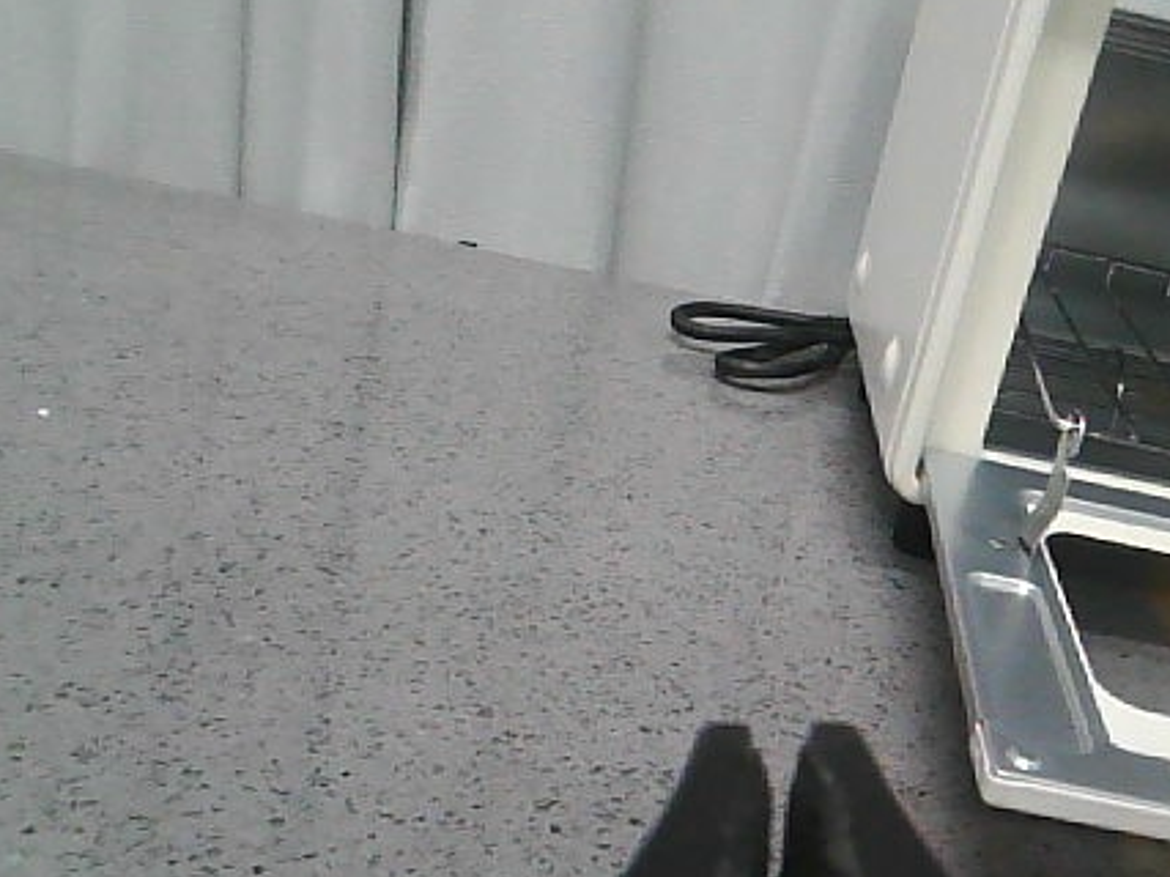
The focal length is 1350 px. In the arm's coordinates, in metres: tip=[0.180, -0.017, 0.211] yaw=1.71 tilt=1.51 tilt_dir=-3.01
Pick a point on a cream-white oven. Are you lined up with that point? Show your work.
Cream-white oven: pixel (960, 193)
Going straight down, the gripper lands: below the image
Offset right in the image ≈ 0.057 m
Offset up in the image ≈ 0.290 m
Image right, in the arm's axes = (cos(yaw), sin(yaw)) = (cos(1.71), sin(1.71)) = (-0.139, 0.990)
Image up, in the arm's axes = (-sin(yaw), cos(yaw)) = (-0.990, -0.139)
Move = offset right × image right + offset up × image up = 0.057 × (-0.139, 0.990) + 0.290 × (-0.990, -0.139) = (-0.295, 0.016) m
Goal = tip + move = (0.180, -0.017) + (-0.295, 0.016) = (-0.115, -0.001) m
Distance to move = √((-0.295)² + 0.016²) = 0.295 m
Lined up (within 0.02 m)? 0.295 ≥ 0.02, so no
